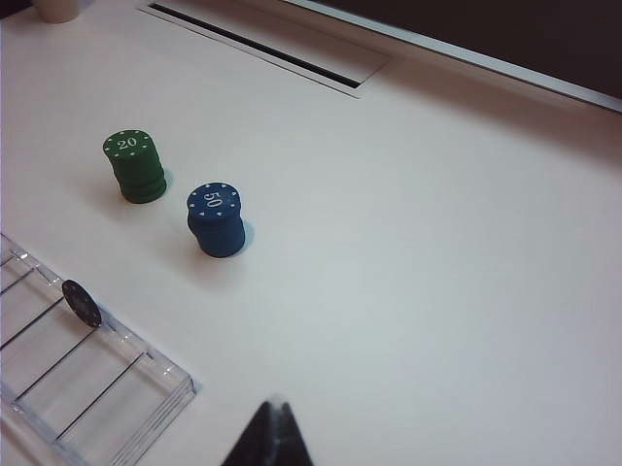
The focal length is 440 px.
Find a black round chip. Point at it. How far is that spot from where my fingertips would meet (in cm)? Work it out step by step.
Where the fingertips would meet: at (275, 403), depth ≈ 9.6 cm
Black round chip: at (81, 301), depth ≈ 30.6 cm
Ahead = object depth - fingertip depth = 30.6 - 9.6 = 21.0 cm
Right of the fingertips ≈ -15.3 cm
Down from the fingertips ≈ 1.1 cm
Straight-line distance = √(ahead² + right² + down²) = √(21.0² + (-15.3)² + 1.1²) = 26.0 cm
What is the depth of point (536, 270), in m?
0.360
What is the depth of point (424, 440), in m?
0.274
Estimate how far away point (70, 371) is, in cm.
29.6
